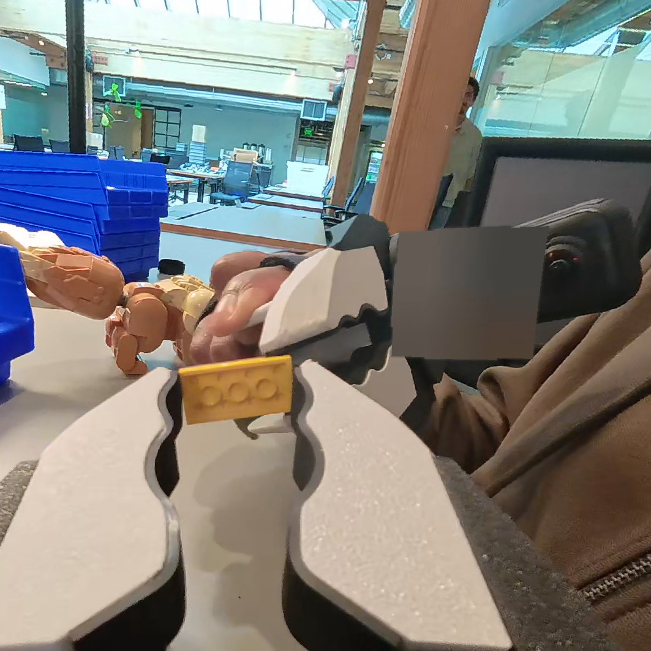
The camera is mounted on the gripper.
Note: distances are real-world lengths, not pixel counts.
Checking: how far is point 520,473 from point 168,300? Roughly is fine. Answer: about 0.3 meters
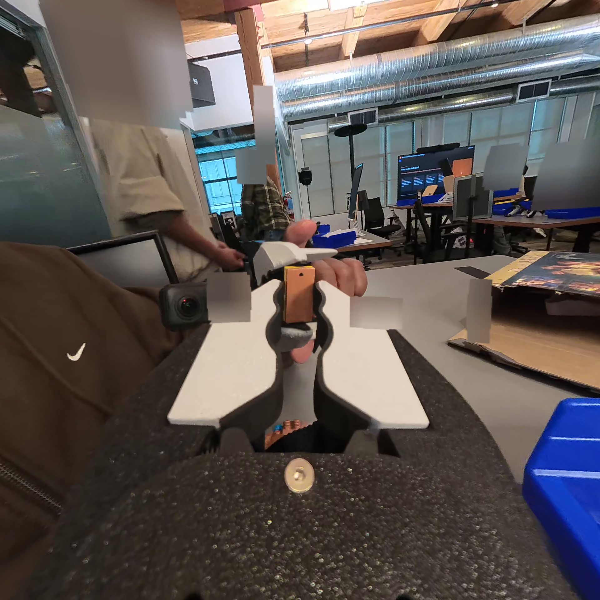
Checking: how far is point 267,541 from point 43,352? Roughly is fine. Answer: about 0.3 meters
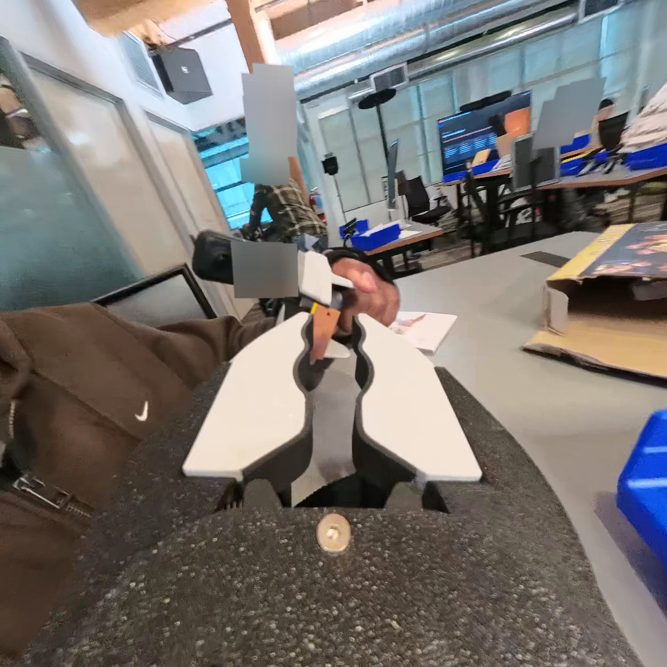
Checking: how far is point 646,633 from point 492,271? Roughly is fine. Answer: about 0.7 meters
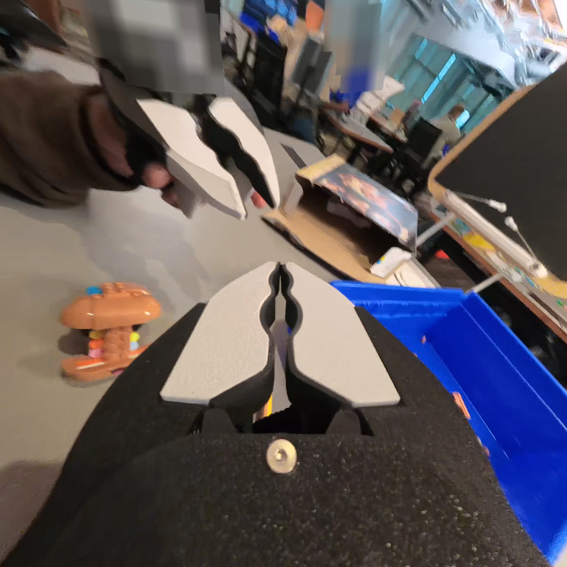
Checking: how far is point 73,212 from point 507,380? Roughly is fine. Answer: about 0.6 meters
